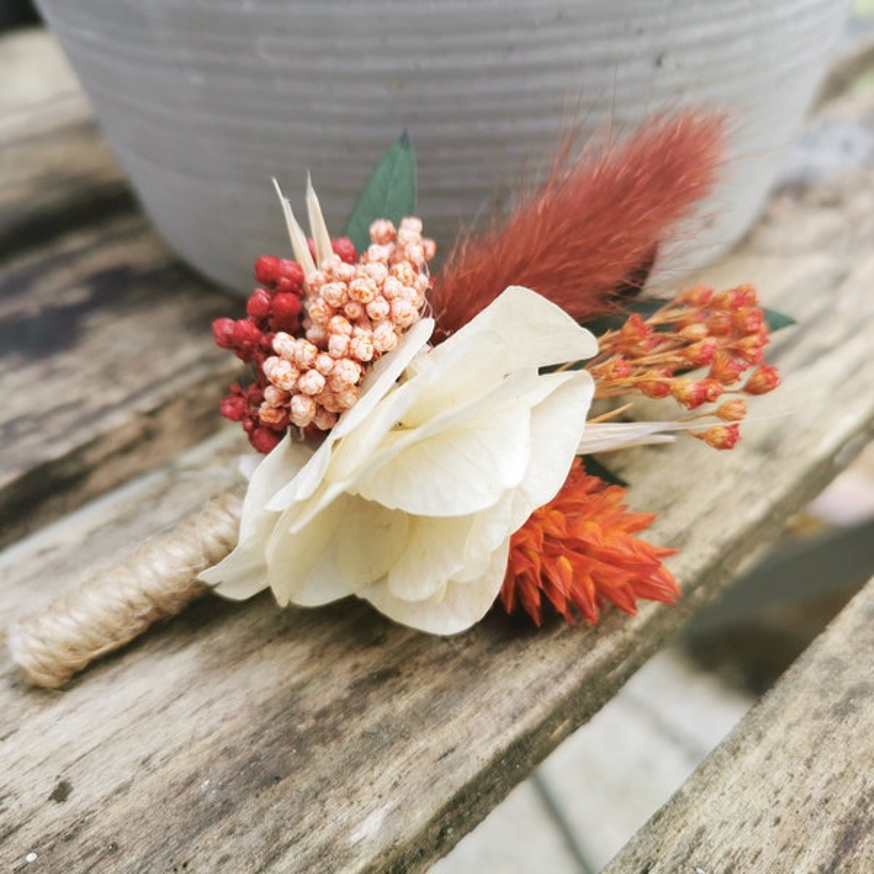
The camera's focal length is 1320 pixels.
Out of the boutonniere and the jute twine wrap, which has the greater longest dimension?
A. the boutonniere B. the jute twine wrap
=> A
Planning a pinch grasp on the peach berry cluster at [324, 331]: how wide is it?
A. 8.9 centimetres B. 4.2 centimetres C. 0.9 centimetres D. 2.0 centimetres
=> D
How wide must the gripper open to fit around the rust dyed bunny tail grass?
=> 2.0 centimetres
Set the gripper width for the jute twine wrap: how wide is it?
=> 1.0 centimetres
